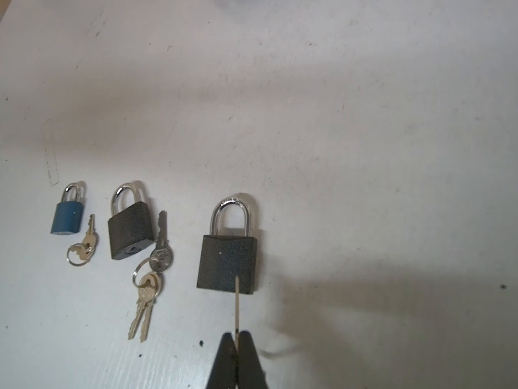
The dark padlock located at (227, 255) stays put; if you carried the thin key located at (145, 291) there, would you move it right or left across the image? right
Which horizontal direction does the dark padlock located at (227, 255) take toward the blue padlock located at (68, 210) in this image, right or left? left
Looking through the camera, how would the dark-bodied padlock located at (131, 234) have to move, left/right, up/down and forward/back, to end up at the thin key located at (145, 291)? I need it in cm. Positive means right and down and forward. (1.2, 3.4, -0.7)
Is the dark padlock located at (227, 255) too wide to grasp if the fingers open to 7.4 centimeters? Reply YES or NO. NO
